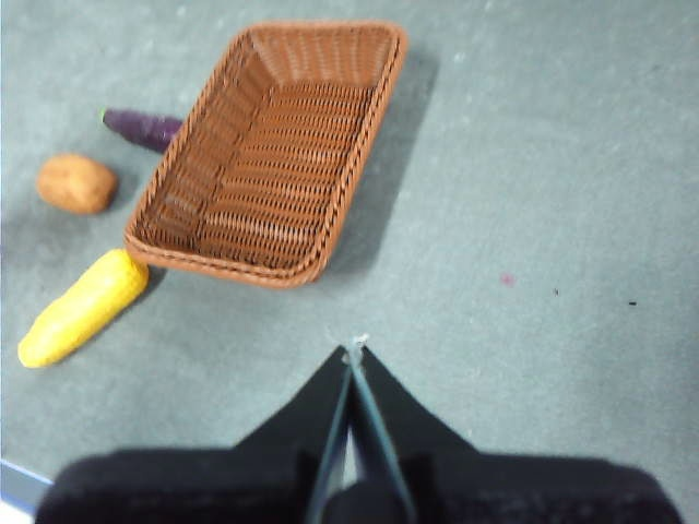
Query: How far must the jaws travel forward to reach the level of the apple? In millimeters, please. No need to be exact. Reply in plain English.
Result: No apple in view, so I can't say.
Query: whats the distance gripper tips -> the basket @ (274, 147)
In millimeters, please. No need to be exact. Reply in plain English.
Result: Around 415 mm, I'd say.
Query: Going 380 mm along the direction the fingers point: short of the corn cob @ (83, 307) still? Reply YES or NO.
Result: NO
